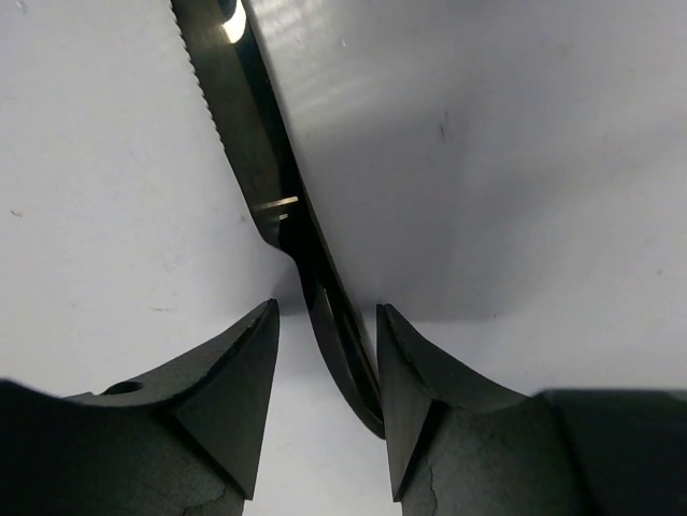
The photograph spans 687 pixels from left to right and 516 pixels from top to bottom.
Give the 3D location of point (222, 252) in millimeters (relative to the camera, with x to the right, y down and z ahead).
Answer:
(-41, -2, 143)

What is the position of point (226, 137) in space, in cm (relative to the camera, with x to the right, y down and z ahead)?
(-3.4, -3.5, 12.2)

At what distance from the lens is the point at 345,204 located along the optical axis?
13.1 centimetres

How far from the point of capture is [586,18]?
101 mm

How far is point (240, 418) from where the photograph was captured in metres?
0.098

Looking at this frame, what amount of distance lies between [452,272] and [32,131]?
13.8 centimetres

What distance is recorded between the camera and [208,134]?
0.122m

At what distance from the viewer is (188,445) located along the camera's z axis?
67 mm

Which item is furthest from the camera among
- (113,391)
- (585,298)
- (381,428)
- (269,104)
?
(381,428)

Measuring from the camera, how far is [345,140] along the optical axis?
12.1 cm

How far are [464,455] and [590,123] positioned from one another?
0.100 m

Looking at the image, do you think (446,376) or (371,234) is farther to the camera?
(371,234)

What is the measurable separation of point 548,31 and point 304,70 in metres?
0.062

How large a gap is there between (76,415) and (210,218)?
3.91 inches

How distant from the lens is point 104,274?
152 mm

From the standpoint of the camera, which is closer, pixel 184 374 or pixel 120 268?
pixel 184 374

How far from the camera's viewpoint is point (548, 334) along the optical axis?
15.2cm

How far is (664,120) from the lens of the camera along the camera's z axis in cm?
11.2

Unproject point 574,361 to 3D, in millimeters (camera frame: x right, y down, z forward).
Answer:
(87, 39, 158)

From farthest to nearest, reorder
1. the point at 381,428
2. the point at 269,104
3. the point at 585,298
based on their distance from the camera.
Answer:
the point at 381,428 → the point at 585,298 → the point at 269,104

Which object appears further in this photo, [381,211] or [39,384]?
[39,384]

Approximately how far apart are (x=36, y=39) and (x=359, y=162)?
93mm
